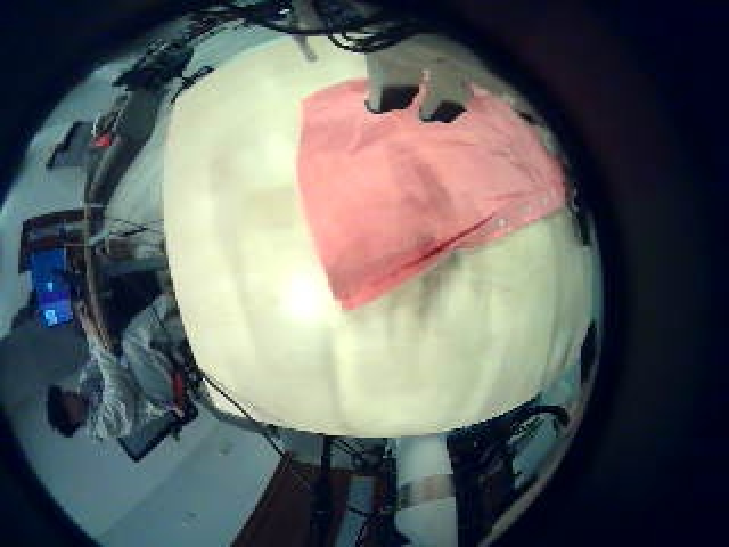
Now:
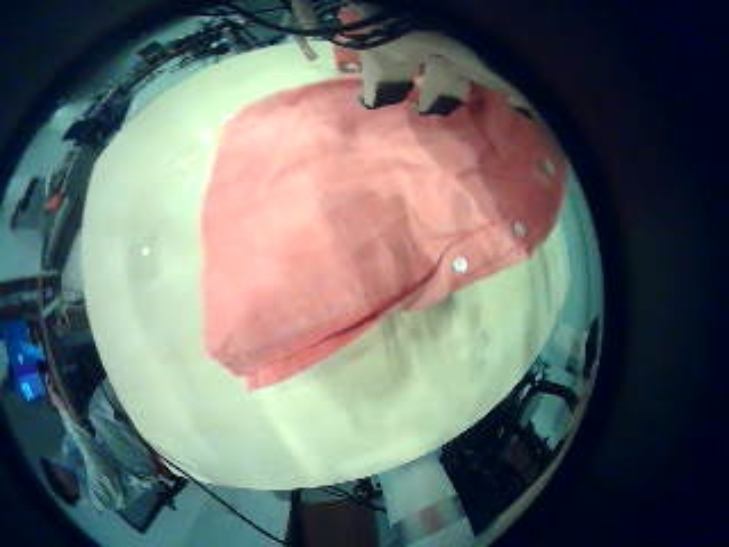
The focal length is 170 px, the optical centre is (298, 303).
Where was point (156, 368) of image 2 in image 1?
[256, 308]
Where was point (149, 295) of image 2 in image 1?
[271, 242]
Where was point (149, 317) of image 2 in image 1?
[265, 262]
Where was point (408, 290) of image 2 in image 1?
moved
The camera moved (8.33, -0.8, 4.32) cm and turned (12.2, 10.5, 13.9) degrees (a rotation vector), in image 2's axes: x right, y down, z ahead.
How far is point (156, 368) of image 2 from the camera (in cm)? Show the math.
In image 1: (256, 308)
Lens distortion: too large to triangulate
Depth ≈ 15.7 cm
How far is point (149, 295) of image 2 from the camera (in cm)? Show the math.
In image 1: (271, 242)
Lens distortion: too large to triangulate
Depth ≈ 14.7 cm
